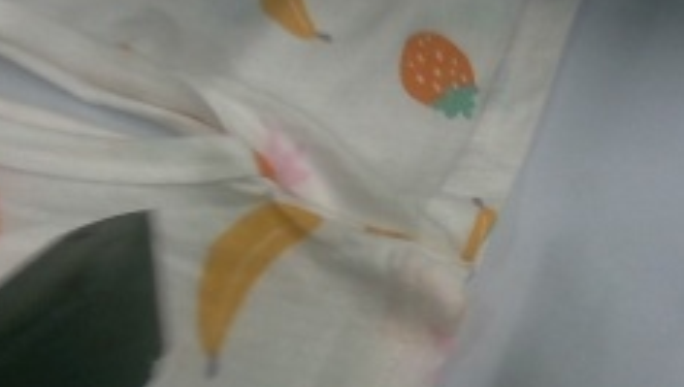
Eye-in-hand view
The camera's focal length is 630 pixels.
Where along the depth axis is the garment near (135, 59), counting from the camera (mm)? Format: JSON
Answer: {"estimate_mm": 178}
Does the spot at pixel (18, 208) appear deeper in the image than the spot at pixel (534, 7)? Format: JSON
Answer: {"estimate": false}
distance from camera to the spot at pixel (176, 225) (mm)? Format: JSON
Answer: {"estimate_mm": 159}
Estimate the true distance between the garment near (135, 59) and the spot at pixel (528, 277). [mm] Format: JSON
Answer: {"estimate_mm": 119}
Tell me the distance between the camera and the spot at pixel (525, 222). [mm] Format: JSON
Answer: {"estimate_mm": 160}
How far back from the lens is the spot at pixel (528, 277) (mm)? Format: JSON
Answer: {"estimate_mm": 151}
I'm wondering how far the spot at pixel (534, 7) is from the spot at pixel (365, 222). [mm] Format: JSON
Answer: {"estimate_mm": 96}
